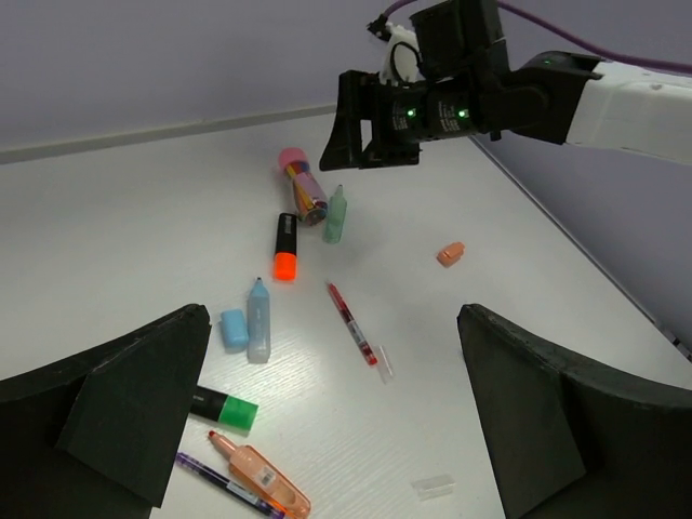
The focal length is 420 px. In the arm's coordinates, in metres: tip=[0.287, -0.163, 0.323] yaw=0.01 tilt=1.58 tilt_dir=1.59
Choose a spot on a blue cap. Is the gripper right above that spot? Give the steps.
Blue cap: pixel (234, 329)
Going straight down, the gripper lands at: (245, 492)
Offset right in the image: about -0.036 m
Offset up in the image: about 0.151 m
Image right, in the arm's axes = (cos(yaw), sin(yaw)) = (cos(0.01), sin(0.01)) = (1.000, 0.010)
Image up, in the arm's axes = (-sin(yaw), cos(yaw)) = (-0.010, 1.000)
Move = offset right * image right + offset up * image up = -0.036 * (1.000, 0.010) + 0.151 * (-0.010, 1.000) = (-0.038, 0.151) m
Target = tip + move = (0.287, -0.163) + (-0.038, 0.151) = (0.249, -0.012) m
Distance to move = sqrt((-0.038)^2 + 0.151^2) = 0.156 m
Lined up (within 0.02 m)? 0.156 >= 0.02, so no
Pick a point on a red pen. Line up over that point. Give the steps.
Red pen: pixel (347, 316)
Going straight down, the gripper lands at: (245, 492)
Offset right in the image: about 0.092 m
Offset up in the image: about 0.198 m
Image right, in the arm's axes = (cos(yaw), sin(yaw)) = (cos(0.01), sin(0.01)) = (1.000, 0.010)
Image up, in the arm's axes = (-sin(yaw), cos(yaw)) = (-0.010, 1.000)
Move = offset right * image right + offset up * image up = 0.092 * (1.000, 0.010) + 0.198 * (-0.010, 1.000) = (0.090, 0.199) m
Target = tip + move = (0.287, -0.163) + (0.090, 0.199) = (0.377, 0.036) m
Distance to move = sqrt(0.090^2 + 0.199^2) = 0.218 m
Lined up already (within 0.02 m)? 0.218 >= 0.02, so no
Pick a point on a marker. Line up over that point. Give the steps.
Marker: pixel (214, 406)
Going straight down, the gripper lands at: (245, 492)
Offset right in the image: about -0.040 m
Offset up in the image: about 0.069 m
Image right, in the arm's axes = (cos(yaw), sin(yaw)) = (cos(0.01), sin(0.01)) = (1.000, 0.010)
Image up, in the arm's axes = (-sin(yaw), cos(yaw)) = (-0.010, 1.000)
Move = offset right * image right + offset up * image up = -0.040 * (1.000, 0.010) + 0.069 * (-0.010, 1.000) = (-0.041, 0.069) m
Target = tip + move = (0.287, -0.163) + (-0.041, 0.069) = (0.246, -0.094) m
Distance to move = sqrt((-0.041)^2 + 0.069^2) = 0.080 m
Lined up already (within 0.02 m)? 0.080 >= 0.02, so no
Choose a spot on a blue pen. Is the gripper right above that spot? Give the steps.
Blue pen: pixel (257, 302)
Going straight down, the gripper lands at: (245, 492)
Offset right in the image: about -0.017 m, ignoring height (the point only appears right of the landing spot because of the viewpoint)
Offset up in the image: about 0.193 m
Image right, in the arm's axes = (cos(yaw), sin(yaw)) = (cos(0.01), sin(0.01)) = (1.000, 0.010)
Image up, in the arm's axes = (-sin(yaw), cos(yaw)) = (-0.010, 1.000)
Move = offset right * image right + offset up * image up = -0.017 * (1.000, 0.010) + 0.193 * (-0.010, 1.000) = (-0.019, 0.193) m
Target = tip + move = (0.287, -0.163) + (-0.019, 0.193) = (0.268, 0.030) m
Distance to move = sqrt((-0.019)^2 + 0.193^2) = 0.194 m
Lined up (within 0.02 m)? 0.194 >= 0.02, so no
